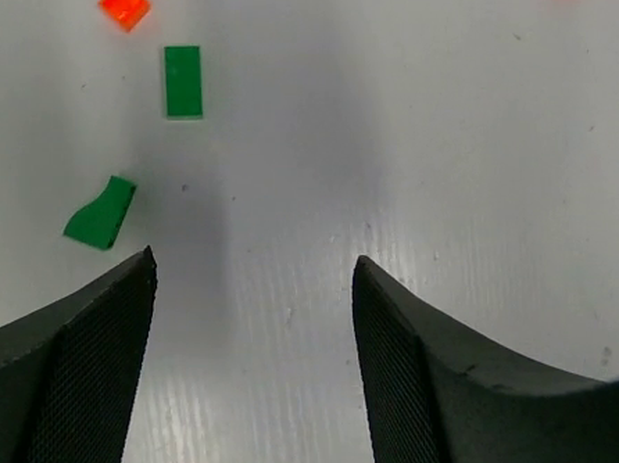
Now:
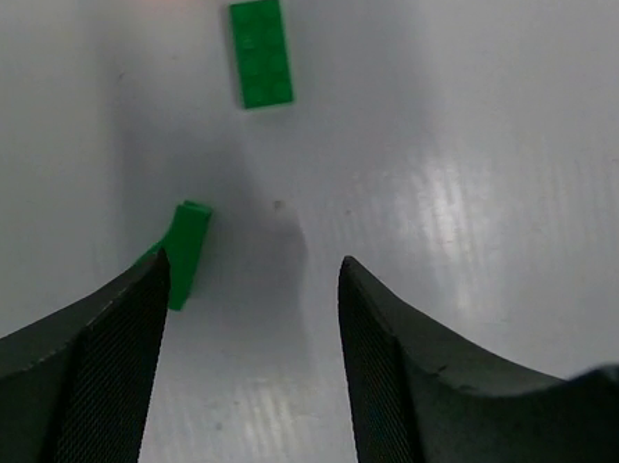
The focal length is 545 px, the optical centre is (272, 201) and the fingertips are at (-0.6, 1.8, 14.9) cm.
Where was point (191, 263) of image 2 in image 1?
[117, 221]
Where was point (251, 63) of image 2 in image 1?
[175, 87]
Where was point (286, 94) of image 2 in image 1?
[197, 111]
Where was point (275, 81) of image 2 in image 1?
[190, 101]
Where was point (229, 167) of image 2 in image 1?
[152, 157]
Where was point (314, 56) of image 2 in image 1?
[220, 87]
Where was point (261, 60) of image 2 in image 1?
[181, 86]
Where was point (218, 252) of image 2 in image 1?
[137, 217]
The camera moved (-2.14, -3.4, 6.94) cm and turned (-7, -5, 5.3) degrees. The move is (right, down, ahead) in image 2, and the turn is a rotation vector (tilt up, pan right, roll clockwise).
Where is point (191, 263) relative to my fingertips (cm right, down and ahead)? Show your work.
In image 1: (117, 221)
Lens distortion: small
With the camera's turn undone = (117, 221) rotated by (7, 5, -5.3) degrees = (166, 166)
Parallax in y = 166 - 263 = -97 px
Pixels from centre = 166 - 201 = -35 px
Depth = (focal length · move down - pixels from centre · move ahead) / parallax = (545 · (-3.4) - (-35) · 6.94) / (-97) = (-1853 - (-242.9)) / (-97) = -1610.1 / (-97) = 16.6 cm
Right of the camera = (x - centre x) · depth / focal length = (191 - 272) · 16.6 / 545 = -2.5 cm
Down from the camera = (y - centre y) · depth / focal length = (263 - 201) · 16.6 / 545 = 1.9 cm
From the fingertips = (right, down, depth) - fingertips = (-2.5, 1.9, 16.6) - (-0.6, 1.8, 14.9) = (-1.9, 0.1, 1.7) cm
Would the fingertips close on that exact spot? maybe
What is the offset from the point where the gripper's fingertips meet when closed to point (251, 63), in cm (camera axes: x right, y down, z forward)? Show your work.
In image 1: (175, 87)
Lens distortion: small
With the camera's turn undone = (175, 87) rotated by (7, 5, -5.3) degrees = (208, 25)
Parallax in x = 208 - 251 = -43 px
Pixels from centre = 208 - 272 = -64 px
Depth = (focal length · move right - pixels from centre · move ahead) / parallax = (545 · (-2.14) - (-64) · 6.94) / (-43) = (-1166.3 - (-444.16)) / (-43) = -722.14 / (-43) = 16.8 cm
Right of the camera = (x - centre x) · depth / focal length = (251 - 272) · 16.8 / 545 = -0.6 cm
Down from the camera = (y - centre y) · depth / focal length = (63 - 201) · 16.8 / 545 = -4.3 cm
From the fingertips = (right, down, depth) - fingertips = (-0.6, -4.3, 16.8) - (-0.6, 1.8, 14.9) = (0.0, -6.1, 1.9) cm
Would the fingertips close on that exact spot? no
